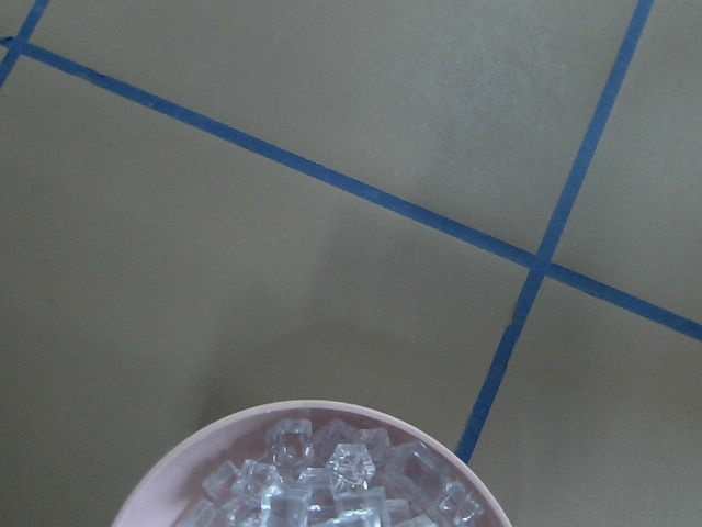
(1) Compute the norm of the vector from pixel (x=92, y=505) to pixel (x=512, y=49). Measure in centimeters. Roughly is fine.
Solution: ~42 cm
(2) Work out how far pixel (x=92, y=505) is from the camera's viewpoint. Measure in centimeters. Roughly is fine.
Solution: ~33 cm
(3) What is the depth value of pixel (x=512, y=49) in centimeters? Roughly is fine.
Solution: ~36 cm
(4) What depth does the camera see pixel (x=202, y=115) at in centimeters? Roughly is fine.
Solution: ~36 cm
